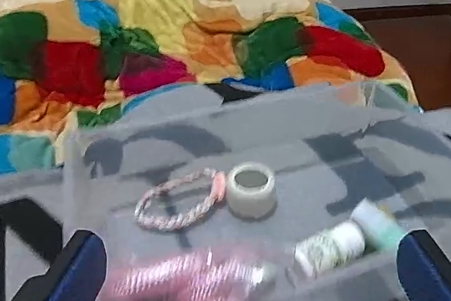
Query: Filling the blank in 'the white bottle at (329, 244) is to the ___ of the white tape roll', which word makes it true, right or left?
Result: right
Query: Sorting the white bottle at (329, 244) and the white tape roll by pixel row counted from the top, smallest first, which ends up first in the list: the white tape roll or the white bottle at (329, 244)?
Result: the white tape roll
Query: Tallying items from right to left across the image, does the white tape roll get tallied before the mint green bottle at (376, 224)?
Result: no
